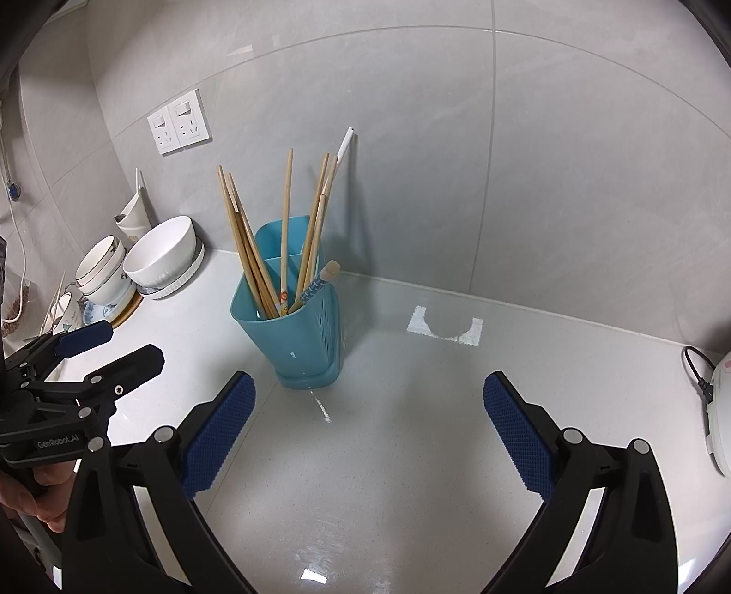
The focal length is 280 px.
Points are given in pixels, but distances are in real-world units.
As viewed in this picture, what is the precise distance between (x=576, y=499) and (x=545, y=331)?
0.344m

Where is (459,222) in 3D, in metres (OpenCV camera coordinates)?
(0.108, -0.086, 0.307)

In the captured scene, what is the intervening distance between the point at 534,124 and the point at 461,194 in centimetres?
11.3

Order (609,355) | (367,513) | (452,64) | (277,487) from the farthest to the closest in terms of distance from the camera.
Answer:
(609,355) > (277,487) > (367,513) > (452,64)

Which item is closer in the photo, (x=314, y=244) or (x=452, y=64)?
(x=452, y=64)

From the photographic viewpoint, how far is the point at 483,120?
212 millimetres

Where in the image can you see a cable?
(705, 388)

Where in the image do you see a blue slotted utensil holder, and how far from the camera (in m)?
(291, 333), 0.243 m

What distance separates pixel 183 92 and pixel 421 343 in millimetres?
506

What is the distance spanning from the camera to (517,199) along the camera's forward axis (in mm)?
256

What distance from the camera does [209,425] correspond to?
2.90 inches

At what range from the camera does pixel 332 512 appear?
8.75 inches

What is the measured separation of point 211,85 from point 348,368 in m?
0.424

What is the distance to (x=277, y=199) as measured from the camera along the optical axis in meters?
0.384

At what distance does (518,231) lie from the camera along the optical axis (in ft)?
0.924

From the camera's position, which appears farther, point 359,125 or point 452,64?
point 359,125

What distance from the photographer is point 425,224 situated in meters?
0.328

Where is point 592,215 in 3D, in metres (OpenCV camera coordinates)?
(0.242, -0.087, 0.224)

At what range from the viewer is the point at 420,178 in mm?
286
